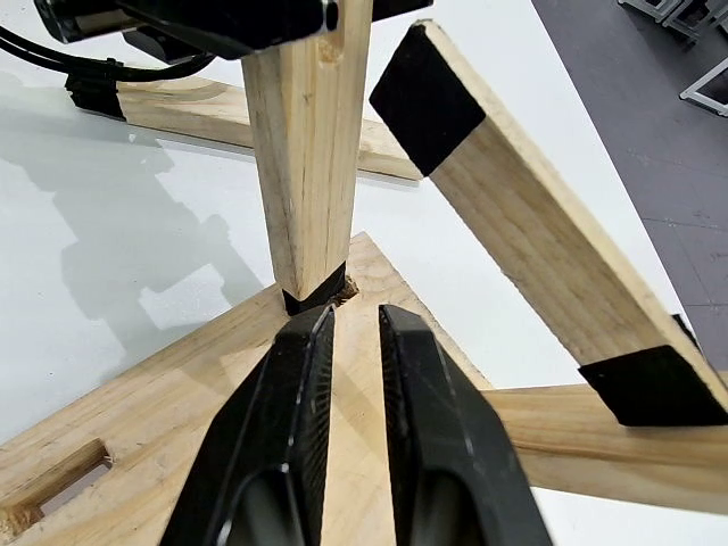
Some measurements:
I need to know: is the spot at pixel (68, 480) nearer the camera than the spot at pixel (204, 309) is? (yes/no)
Yes.
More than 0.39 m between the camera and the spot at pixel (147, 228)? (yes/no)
No.
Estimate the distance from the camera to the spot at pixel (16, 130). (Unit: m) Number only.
0.20
